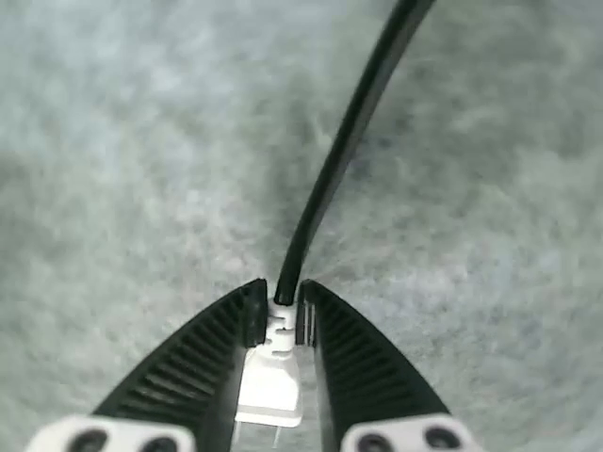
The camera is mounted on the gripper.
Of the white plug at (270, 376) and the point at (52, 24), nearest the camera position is the point at (52, 24).
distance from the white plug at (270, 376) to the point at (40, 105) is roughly 9.5 cm
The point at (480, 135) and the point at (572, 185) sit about 3.0 cm from each other.
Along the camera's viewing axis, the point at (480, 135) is 10.2 cm out.
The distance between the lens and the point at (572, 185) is 11.0 cm.
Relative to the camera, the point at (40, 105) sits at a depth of 9.8 cm.
